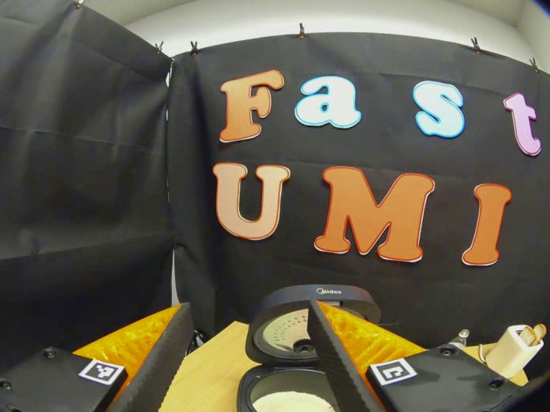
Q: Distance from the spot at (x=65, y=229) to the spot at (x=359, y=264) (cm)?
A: Close to 97.3cm.
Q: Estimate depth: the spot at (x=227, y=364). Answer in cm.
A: Roughly 63.0cm.
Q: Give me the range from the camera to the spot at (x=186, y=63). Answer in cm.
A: 107.4cm.
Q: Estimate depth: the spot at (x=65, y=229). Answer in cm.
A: Estimated at 58.9cm.
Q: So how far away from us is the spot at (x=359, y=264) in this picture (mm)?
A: Around 793mm.
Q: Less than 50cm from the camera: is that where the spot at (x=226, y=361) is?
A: No.
